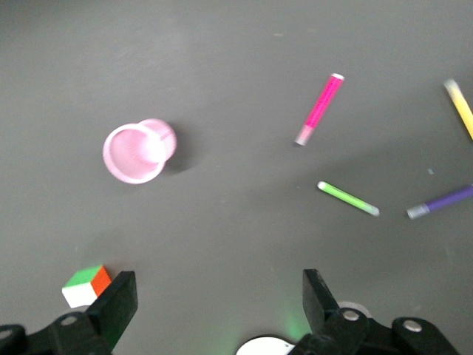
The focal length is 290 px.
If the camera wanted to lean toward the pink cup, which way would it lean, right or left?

Left

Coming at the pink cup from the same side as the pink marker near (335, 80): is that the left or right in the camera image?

Right

